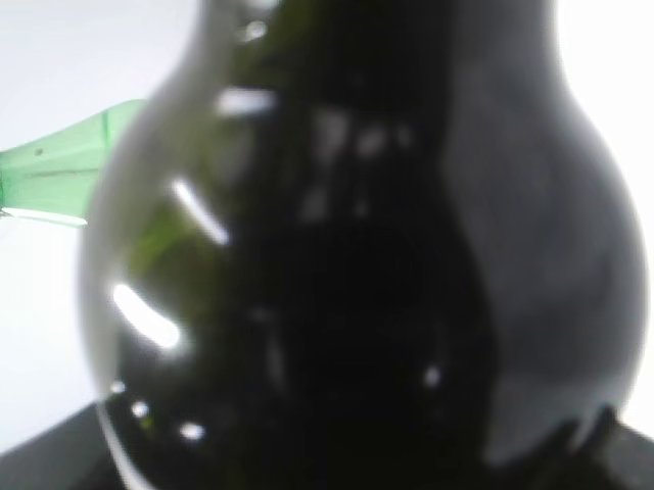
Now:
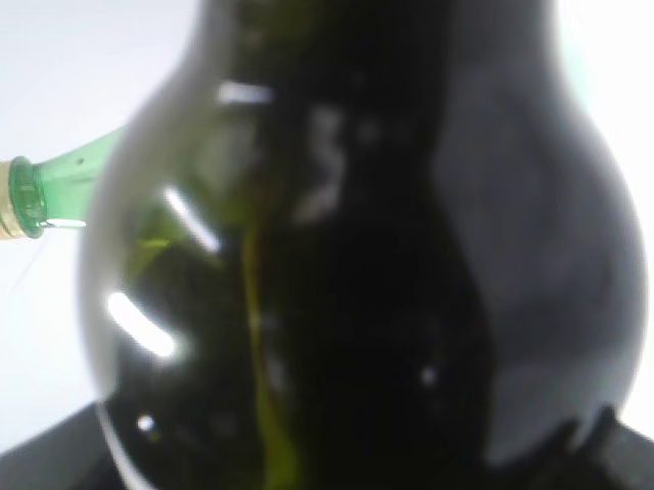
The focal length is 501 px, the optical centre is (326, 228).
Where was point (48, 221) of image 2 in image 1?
[4, 209]
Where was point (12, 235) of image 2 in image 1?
out of view
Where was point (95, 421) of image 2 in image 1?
on the gripper
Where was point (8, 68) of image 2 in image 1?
out of view
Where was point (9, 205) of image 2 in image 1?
out of view
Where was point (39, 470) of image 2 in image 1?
on the gripper
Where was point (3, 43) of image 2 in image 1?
out of view
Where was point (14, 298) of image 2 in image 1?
out of view
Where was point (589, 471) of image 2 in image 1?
on the gripper
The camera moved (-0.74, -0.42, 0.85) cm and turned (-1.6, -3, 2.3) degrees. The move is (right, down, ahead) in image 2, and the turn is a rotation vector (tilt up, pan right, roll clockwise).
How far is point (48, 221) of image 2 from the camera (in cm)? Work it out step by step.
In image 1: (4, 209)
Lens distortion: small
Corrected for the turn = (4, 209) rotated by (1.6, 3, -2.3) degrees = (39, 208)
Disparity in y = 208 - 221 = -13 px
Pixels from centre = 208 - 228 = -20 px
Depth = (focal length · move down - pixels from centre · move ahead) / disparity = (501 · (-0.42) - (-20) · 0.85) / (-13) = (-210.42 - (-17)) / (-13) = -193.42 / (-13) = 14.9 cm
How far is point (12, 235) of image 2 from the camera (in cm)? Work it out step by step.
In image 1: out of view, so can't triangulate
Depth by eye ≈ 15.0 cm
